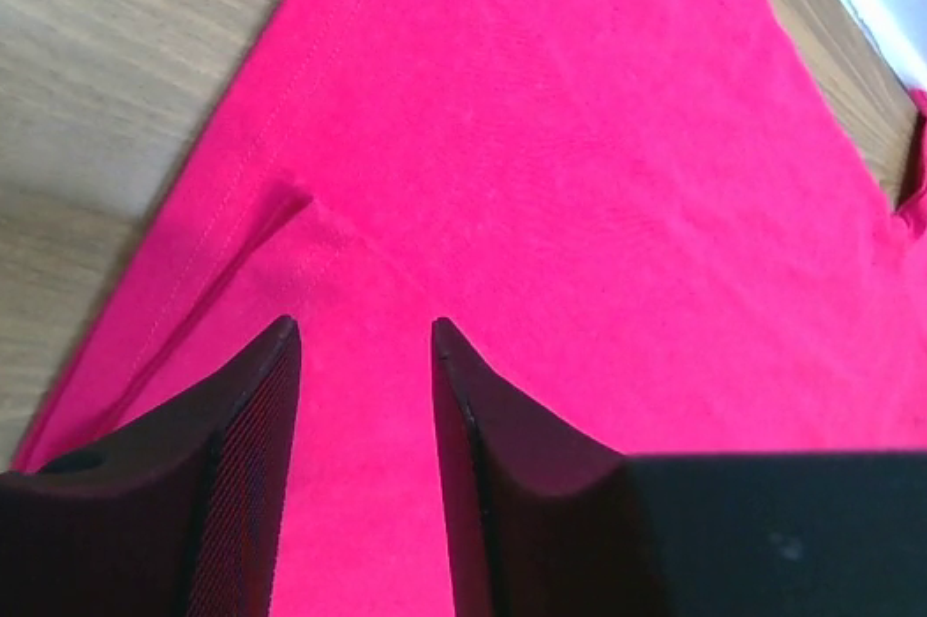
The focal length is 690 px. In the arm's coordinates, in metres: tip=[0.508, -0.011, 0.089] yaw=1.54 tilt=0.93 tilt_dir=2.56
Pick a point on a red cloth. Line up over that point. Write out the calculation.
Red cloth: at (524, 111)
Going straight down, the gripper lands at: (243, 287)
Gap right in the image ≈ 0.112 m
Gap up in the image ≈ 0.055 m
Image right, in the arm's axes = (cos(yaw), sin(yaw)) = (cos(1.54), sin(1.54)) = (0.031, 1.000)
Image up, in the arm's axes = (-sin(yaw), cos(yaw)) = (-1.000, 0.031)
Move = gap right × image right + gap up × image up = 0.112 × (0.031, 1.000) + 0.055 × (-1.000, 0.031) = (-0.052, 0.114) m
Target = tip + move = (0.508, -0.011) + (-0.052, 0.114) = (0.456, 0.103) m
Length of the move = √((-0.052)² + 0.114²) = 0.125 m
Lined up already (within 0.02 m)? 0.125 ≥ 0.02, so no
